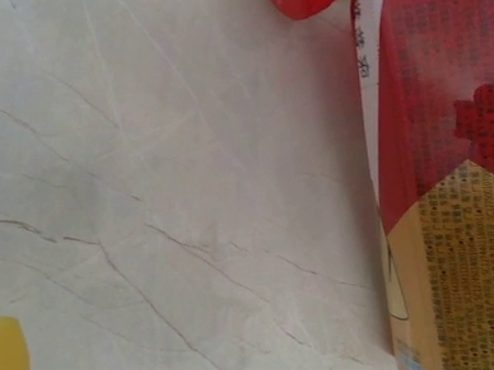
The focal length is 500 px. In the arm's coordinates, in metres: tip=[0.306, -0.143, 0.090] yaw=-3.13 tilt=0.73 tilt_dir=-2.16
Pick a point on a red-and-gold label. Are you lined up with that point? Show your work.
Red-and-gold label: at (483, 164)
Where the gripper would land if lowered vertically: (170, 293)
Offset right in the image ≈ 0.068 m
Offset up in the image ≈ 0.037 m
Image right, in the arm's axes = (cos(yaw), sin(yaw)) = (cos(-3.13), sin(-3.13)) = (-1.000, -0.012)
Image up, in the arm's axes = (-sin(yaw), cos(yaw)) = (0.012, -1.000)
Move = offset right × image right + offset up × image up = 0.068 × (-1.000, -0.012) + 0.037 × (0.012, -1.000) = (-0.068, -0.038) m
Target = tip + move = (0.306, -0.143) + (-0.068, -0.038) = (0.238, -0.181) m
Length of the move = √((-0.068)² + (-0.038)²) = 0.078 m
Lined up (within 0.02 m)? 0.078 ≥ 0.02, so no
